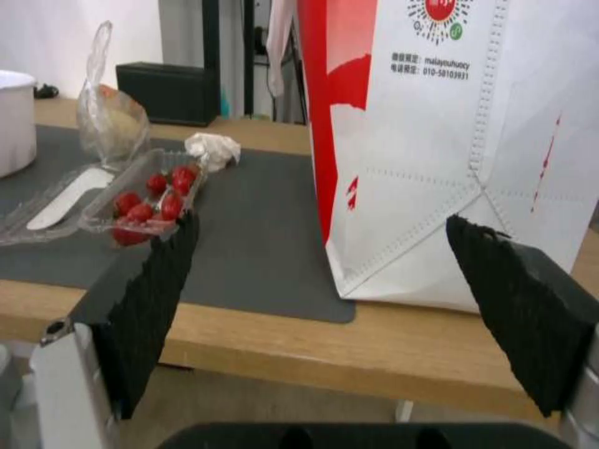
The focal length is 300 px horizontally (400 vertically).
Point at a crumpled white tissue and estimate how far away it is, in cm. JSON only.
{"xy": [213, 150], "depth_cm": 50.5}
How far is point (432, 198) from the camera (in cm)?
25.1
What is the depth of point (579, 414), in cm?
7.3
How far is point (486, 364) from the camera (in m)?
0.252
